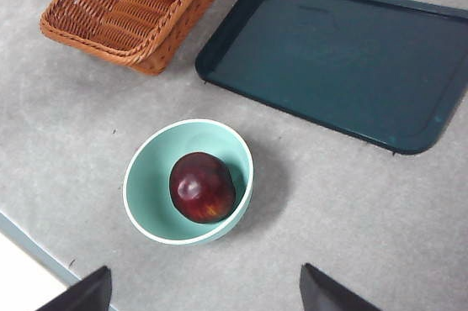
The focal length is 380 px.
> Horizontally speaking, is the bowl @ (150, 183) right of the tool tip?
No
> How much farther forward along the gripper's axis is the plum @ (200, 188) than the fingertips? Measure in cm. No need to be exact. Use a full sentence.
The axial distance from the jaws to the plum @ (200, 188) is 19 centimetres.
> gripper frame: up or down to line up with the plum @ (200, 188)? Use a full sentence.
In the gripper's frame, the vertical direction toward the plum @ (200, 188) is down.
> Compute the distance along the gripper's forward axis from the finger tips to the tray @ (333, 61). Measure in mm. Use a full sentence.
In the gripper's forward direction, the gap from the tips to the tray @ (333, 61) measures 306 millimetres.
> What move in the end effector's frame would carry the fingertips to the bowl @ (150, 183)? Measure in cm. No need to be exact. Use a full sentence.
In the end effector's own frame, reaching the bowl @ (150, 183) takes a move of 6 centimetres to the left, 6 centimetres down and 25 centimetres forward.
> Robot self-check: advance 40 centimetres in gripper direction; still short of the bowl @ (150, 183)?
No
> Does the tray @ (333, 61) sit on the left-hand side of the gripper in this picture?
No
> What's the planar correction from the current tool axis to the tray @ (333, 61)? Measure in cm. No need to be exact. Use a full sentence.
To center the tray @ (333, 61) on the tool axis, the gripper moves 13 centimetres to the right and 5 centimetres up.
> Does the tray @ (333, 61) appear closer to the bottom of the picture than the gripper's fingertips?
No.
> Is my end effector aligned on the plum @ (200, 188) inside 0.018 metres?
No
